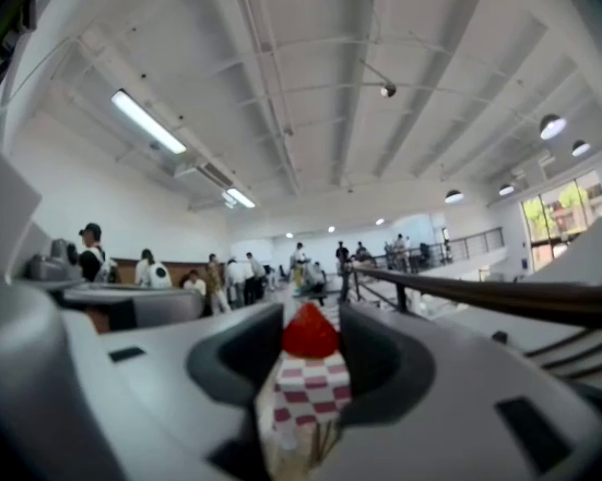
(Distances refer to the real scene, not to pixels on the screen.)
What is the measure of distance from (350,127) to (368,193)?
2.785 m

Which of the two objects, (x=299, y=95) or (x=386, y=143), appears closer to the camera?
(x=299, y=95)

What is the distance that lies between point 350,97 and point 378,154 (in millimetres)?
2235

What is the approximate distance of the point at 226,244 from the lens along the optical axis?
18.154ft

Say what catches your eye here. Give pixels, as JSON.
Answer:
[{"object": "checked table", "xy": [313, 396]}, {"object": "red strawberry", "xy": [310, 333]}]

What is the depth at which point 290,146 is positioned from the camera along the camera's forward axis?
2989 millimetres

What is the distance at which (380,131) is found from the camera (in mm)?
3009

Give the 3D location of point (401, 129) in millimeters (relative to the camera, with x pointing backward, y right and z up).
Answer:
(-2877, 2294, 2527)

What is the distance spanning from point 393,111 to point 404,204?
125.50 inches

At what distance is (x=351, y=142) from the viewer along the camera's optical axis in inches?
118.58

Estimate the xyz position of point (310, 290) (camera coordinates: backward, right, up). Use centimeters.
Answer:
(-225.8, 13.4, -70.5)

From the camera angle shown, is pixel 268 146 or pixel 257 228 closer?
pixel 268 146

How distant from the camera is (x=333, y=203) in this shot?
204.66 inches

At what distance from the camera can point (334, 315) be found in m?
1.191

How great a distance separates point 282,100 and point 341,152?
2.066 metres

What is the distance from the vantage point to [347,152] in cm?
334.3

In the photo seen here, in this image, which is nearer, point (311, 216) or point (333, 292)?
point (333, 292)

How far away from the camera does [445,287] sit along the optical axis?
1.630 feet
